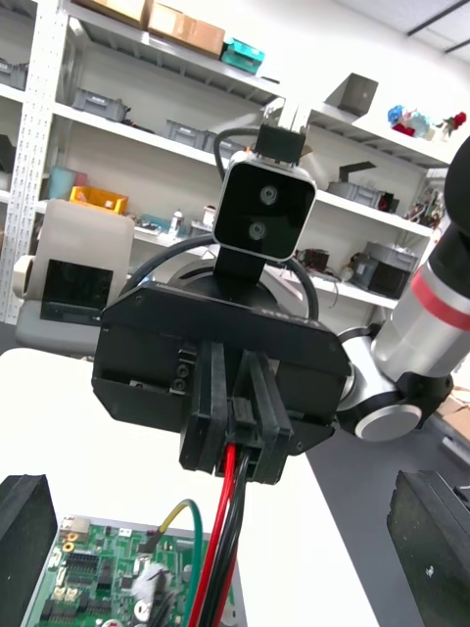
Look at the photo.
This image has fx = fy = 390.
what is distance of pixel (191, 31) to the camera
2.03 m.
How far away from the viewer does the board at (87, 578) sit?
0.33 m.
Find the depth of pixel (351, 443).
2.47 m.
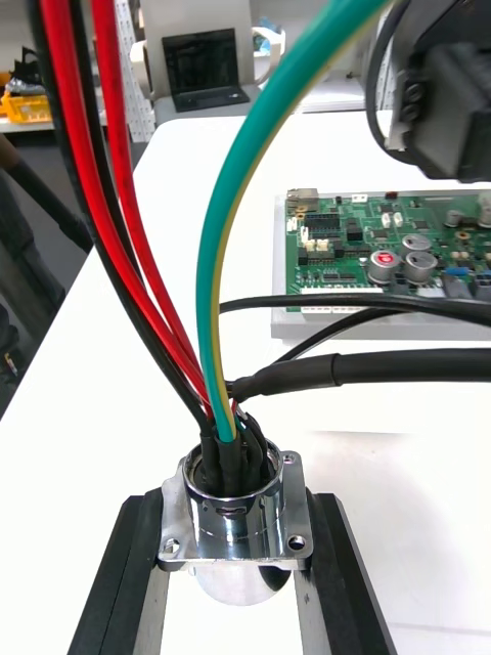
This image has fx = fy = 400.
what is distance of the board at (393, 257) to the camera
0.27 m.
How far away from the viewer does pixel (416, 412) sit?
0.37 m.
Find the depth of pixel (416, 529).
0.30 m.
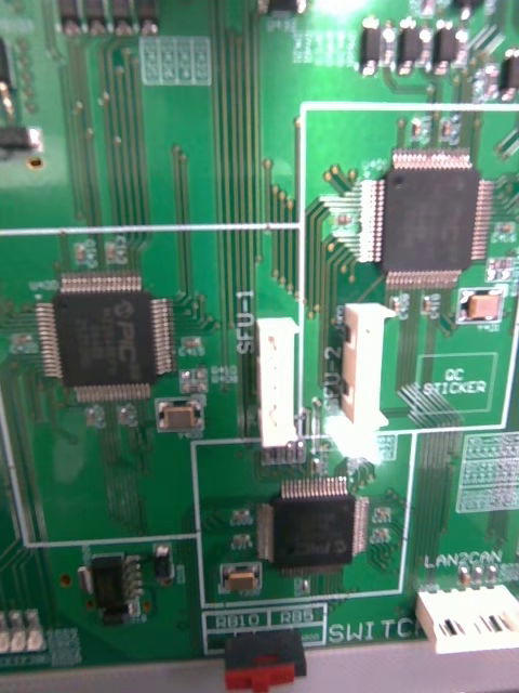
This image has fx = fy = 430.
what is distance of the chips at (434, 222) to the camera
0.04 m.
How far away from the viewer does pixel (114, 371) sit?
0.05 m.
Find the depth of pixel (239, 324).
0.05 m.
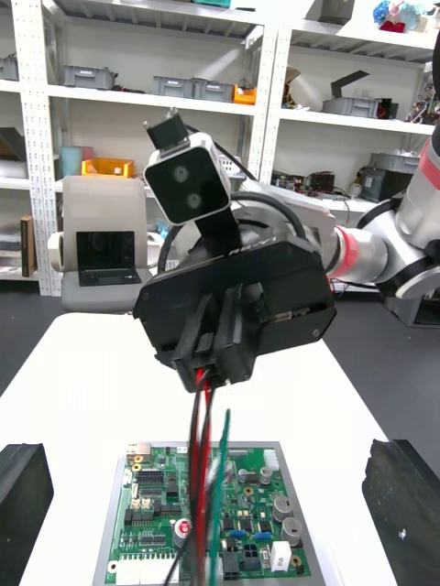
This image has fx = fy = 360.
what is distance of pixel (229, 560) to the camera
0.31 m.
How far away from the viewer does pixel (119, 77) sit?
2.47 m.
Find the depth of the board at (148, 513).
0.34 m.
